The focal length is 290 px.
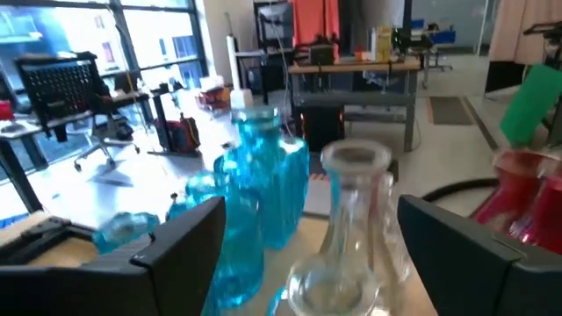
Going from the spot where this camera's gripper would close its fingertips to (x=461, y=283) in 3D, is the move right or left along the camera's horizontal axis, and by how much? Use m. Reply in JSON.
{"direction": "right", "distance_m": 0.035}

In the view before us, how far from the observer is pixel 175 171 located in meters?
2.896

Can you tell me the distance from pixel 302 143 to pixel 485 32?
5.957 meters

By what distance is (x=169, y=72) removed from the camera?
185.58 inches

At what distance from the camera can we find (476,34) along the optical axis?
479.4 cm

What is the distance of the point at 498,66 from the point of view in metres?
3.957

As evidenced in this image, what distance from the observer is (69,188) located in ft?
8.939

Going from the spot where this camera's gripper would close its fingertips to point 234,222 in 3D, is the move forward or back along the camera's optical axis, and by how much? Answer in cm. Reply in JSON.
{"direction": "forward", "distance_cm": 8.0}

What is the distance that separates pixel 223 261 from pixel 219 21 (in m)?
5.600

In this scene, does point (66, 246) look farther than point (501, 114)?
No

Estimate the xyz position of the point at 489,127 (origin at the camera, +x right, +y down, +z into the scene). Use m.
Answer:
(2.248, -0.332, 3.128)

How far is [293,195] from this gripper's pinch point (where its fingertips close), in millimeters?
140

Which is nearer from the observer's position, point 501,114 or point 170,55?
point 501,114

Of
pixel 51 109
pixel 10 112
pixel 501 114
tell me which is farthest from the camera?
pixel 501 114

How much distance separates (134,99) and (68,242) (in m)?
2.155

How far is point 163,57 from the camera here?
4614 millimetres

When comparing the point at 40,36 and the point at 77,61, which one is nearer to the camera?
the point at 77,61

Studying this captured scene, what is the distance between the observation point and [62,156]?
10.392 ft

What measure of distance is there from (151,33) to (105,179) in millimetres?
2648

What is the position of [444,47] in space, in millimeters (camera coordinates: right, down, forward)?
(2796, -1946, 4999)

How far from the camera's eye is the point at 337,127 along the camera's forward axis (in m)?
2.790

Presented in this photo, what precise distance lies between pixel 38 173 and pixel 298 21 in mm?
3315

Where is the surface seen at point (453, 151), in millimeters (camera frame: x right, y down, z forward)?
(1582, -59, 2685)

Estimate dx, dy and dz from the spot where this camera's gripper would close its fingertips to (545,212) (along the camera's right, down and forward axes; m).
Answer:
(0.102, 0.006, 0.014)

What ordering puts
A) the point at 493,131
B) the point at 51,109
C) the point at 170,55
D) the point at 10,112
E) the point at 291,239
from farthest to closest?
the point at 170,55
the point at 493,131
the point at 10,112
the point at 51,109
the point at 291,239

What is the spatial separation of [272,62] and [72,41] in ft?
7.906

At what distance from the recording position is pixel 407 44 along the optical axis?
270.8 centimetres
